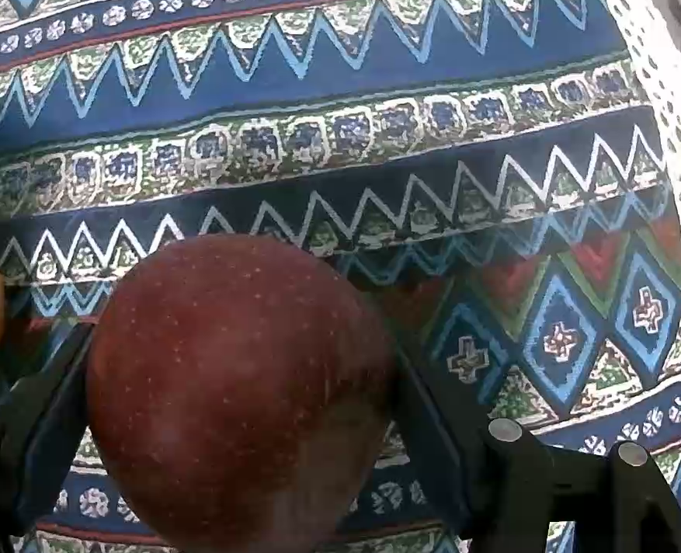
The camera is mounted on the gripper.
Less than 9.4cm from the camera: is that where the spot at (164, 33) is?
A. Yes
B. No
B.
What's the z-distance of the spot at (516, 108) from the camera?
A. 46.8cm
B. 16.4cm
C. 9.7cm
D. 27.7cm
B.
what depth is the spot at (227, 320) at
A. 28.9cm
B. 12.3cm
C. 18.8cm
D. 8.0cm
D.
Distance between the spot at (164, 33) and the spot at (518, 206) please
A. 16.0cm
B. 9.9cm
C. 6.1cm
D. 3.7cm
A.
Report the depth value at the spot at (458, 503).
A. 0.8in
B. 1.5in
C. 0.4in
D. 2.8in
D.
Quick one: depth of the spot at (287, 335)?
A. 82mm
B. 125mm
A.
